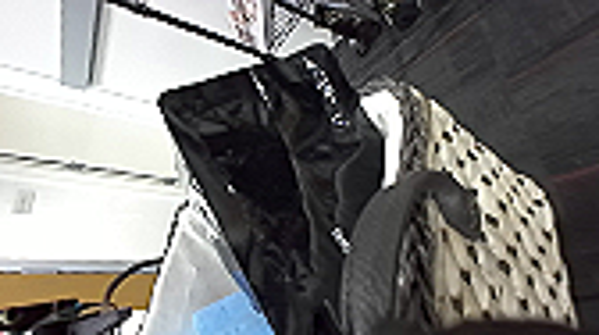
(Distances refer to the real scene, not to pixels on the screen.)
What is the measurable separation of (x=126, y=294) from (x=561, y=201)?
1.63m

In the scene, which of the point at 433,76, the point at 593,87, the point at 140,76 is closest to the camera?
the point at 593,87

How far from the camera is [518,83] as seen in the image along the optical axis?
0.93 metres

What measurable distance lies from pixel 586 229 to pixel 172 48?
5.609 ft

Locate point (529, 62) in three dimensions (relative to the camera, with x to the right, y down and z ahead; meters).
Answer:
(0.706, -0.320, 0.914)

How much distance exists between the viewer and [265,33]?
1.01m

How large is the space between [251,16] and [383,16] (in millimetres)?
457

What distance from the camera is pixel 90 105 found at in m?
1.74

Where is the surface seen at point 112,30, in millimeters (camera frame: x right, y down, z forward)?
(-827, -649, 1433)

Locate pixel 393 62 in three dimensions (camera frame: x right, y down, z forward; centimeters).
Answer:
(45.4, -47.6, 136.9)

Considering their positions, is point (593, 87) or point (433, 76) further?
point (433, 76)

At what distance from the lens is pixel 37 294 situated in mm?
1227

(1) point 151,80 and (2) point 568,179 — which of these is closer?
(2) point 568,179

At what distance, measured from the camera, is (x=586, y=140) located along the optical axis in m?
0.78

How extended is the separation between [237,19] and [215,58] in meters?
0.62

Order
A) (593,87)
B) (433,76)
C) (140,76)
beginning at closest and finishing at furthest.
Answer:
1. (593,87)
2. (433,76)
3. (140,76)

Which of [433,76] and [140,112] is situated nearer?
[433,76]

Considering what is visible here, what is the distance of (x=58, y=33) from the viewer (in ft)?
4.68

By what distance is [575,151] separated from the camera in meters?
0.79

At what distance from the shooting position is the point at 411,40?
51.24 inches

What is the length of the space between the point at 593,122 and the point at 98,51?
1901 mm

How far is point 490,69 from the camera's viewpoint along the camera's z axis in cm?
100.7

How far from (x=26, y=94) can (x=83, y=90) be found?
0.27 metres
